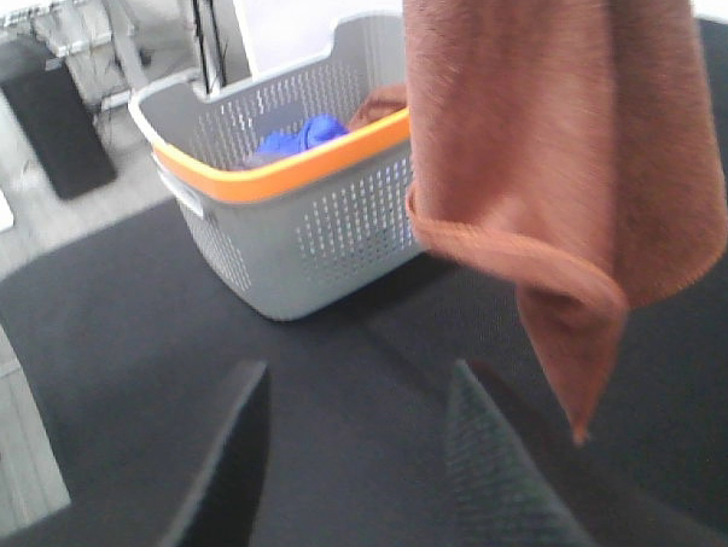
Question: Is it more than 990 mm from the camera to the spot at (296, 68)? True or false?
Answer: False.

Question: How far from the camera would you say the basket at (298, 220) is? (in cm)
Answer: 51.2 cm.

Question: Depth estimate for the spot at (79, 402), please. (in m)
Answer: 0.575 m.

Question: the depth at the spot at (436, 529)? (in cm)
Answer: 45.6 cm.

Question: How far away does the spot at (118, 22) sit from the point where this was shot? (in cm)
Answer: 267.2 cm.

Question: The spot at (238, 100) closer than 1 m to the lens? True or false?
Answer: True.

